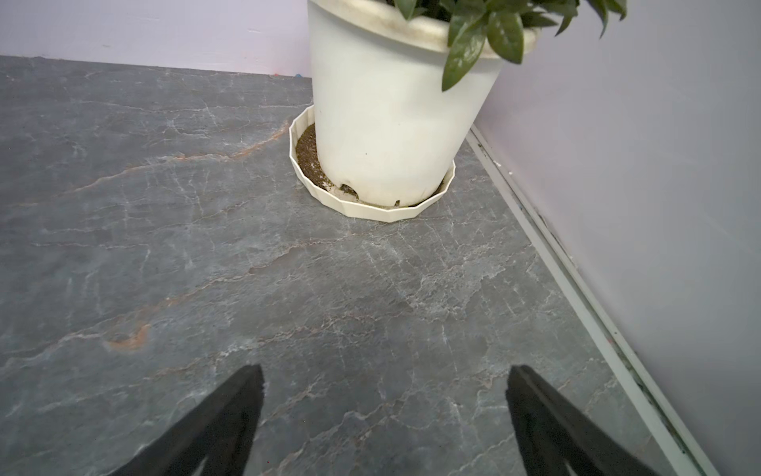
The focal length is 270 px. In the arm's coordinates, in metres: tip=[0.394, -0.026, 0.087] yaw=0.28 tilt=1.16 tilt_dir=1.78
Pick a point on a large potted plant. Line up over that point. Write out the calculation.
Large potted plant: pixel (391, 124)
Where the gripper would land: (361, 414)
Offset right in the image: about 0.000 m
Offset up in the image: about 0.128 m
Image right, in the arm's axes = (cos(yaw), sin(yaw)) = (cos(0.28), sin(0.28)) = (0.961, 0.276)
Image up, in the arm's axes = (-sin(yaw), cos(yaw)) = (-0.276, 0.961)
Move = offset right * image right + offset up * image up = 0.000 * (0.961, 0.276) + 0.128 * (-0.276, 0.961) = (-0.035, 0.123) m
Target = tip + move = (0.394, -0.026) + (-0.035, 0.123) = (0.359, 0.097) m
Distance to move = sqrt((-0.035)^2 + 0.123^2) = 0.128 m
Already lined up (within 0.02 m)? 0.128 >= 0.02, so no
